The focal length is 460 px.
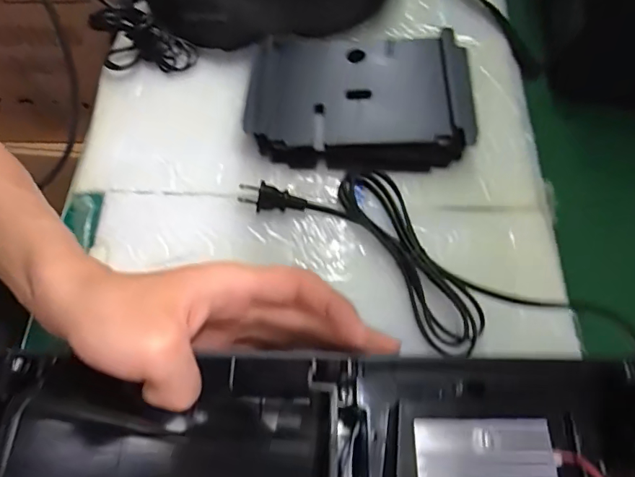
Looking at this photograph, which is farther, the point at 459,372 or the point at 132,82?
the point at 132,82

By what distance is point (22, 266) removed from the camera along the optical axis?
24.5 centimetres

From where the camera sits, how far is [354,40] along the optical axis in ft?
1.503

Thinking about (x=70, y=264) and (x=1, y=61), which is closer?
(x=70, y=264)

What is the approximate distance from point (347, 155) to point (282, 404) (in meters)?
0.219

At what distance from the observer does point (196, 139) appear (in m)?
0.456

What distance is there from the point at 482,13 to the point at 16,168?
45.5 cm

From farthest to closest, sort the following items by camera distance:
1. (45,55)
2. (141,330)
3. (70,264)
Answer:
(45,55), (70,264), (141,330)

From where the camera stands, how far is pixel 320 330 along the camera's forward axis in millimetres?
231

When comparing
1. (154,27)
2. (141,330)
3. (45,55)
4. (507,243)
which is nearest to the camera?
(141,330)

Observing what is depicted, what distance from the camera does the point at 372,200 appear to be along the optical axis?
0.411 meters

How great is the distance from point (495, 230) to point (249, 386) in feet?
0.771

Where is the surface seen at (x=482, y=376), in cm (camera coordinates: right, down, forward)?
(8.9, 7.5, 25.0)

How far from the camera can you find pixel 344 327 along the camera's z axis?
225 mm

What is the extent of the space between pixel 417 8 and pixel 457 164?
0.734 feet

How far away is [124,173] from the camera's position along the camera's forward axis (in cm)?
42.4

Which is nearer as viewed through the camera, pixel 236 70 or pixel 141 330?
pixel 141 330

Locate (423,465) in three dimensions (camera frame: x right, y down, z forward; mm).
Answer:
(52, 111, 225)

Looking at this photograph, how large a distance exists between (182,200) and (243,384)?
0.592ft

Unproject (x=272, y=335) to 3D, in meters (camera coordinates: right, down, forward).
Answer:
(-0.024, 0.051, 0.242)

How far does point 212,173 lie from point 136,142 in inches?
3.54

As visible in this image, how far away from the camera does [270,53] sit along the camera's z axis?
0.456 m

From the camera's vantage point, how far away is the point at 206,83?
1.574ft
